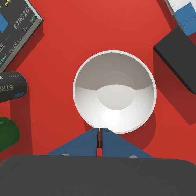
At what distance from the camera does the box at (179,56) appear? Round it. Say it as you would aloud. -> Seventeen centimetres
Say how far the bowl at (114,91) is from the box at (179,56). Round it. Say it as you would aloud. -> Ten centimetres
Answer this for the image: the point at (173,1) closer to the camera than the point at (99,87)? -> Yes
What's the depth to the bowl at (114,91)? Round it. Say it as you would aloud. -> Twenty-three centimetres
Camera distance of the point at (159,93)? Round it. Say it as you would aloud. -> Twenty-two centimetres
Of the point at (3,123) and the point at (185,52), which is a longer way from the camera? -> The point at (3,123)
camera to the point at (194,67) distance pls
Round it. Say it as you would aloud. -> Seventeen centimetres
